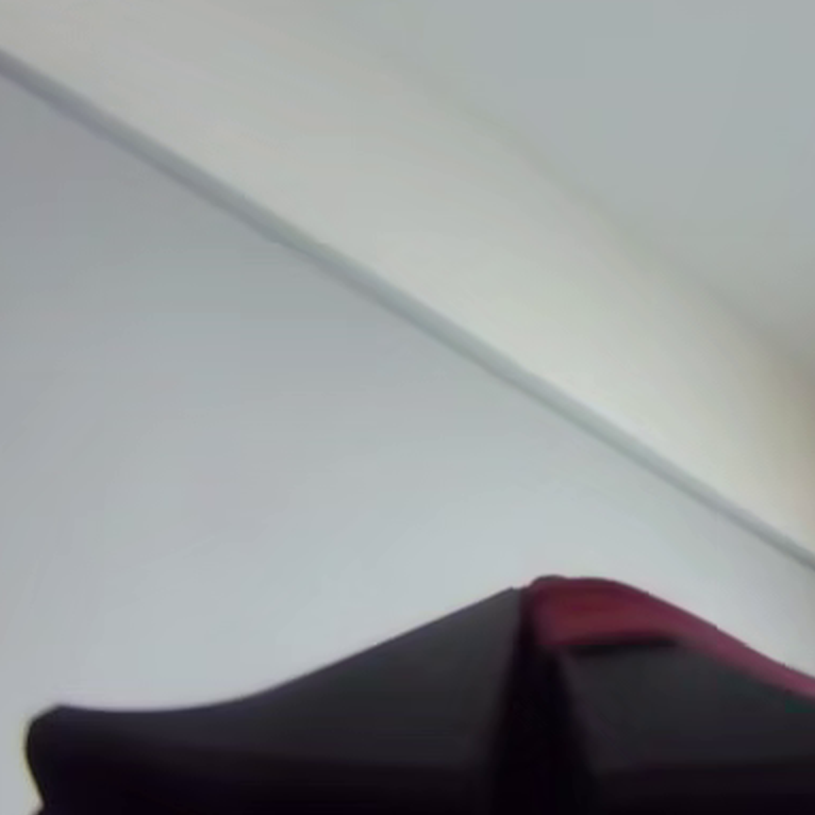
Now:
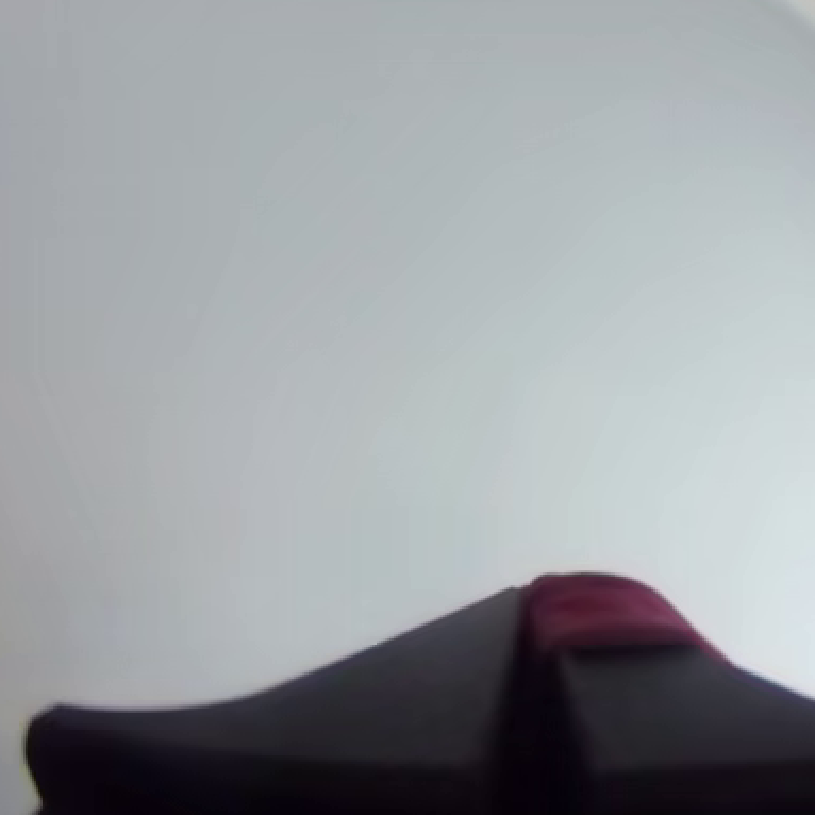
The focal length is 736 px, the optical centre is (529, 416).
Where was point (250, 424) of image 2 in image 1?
hidden
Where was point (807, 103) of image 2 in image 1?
[612, 512]
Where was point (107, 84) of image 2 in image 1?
[7, 515]
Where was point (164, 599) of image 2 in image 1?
out of view
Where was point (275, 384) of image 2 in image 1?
hidden
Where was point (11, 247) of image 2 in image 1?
out of view
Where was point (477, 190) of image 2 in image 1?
[305, 631]
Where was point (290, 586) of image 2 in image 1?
out of view
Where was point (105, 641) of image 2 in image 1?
out of view
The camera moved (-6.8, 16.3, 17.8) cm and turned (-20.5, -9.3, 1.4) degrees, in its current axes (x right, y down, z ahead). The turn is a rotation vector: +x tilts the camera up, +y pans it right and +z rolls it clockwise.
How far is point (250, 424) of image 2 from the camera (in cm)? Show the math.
Match in image 1: hidden, so can't triangulate
Estimated depth ≈ 57.5 cm
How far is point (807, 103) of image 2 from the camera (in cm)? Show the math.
Match in image 1: (612, 512)
Lens distortion: too large to triangulate
Estimated depth ≈ 84.1 cm
